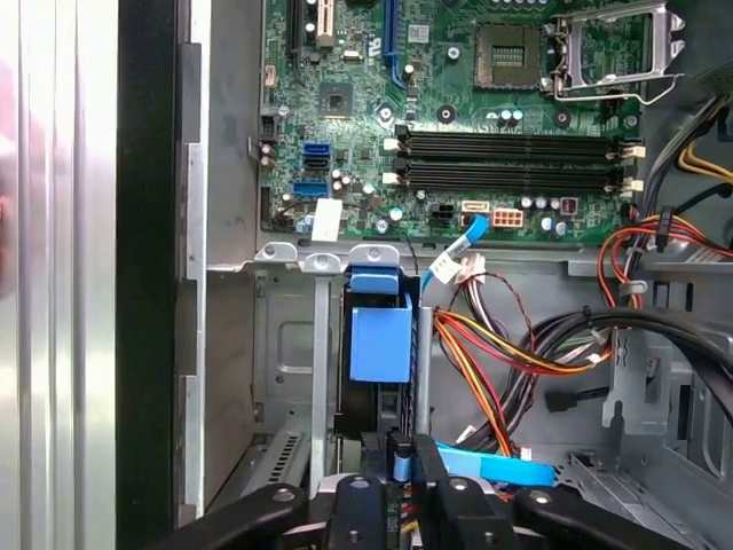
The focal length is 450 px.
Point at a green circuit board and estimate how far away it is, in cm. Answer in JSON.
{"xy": [433, 29], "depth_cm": 29.3}
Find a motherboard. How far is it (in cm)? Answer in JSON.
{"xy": [416, 111], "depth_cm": 29.6}
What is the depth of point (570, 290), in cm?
30.9
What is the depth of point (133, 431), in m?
0.146
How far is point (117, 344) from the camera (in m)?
0.145
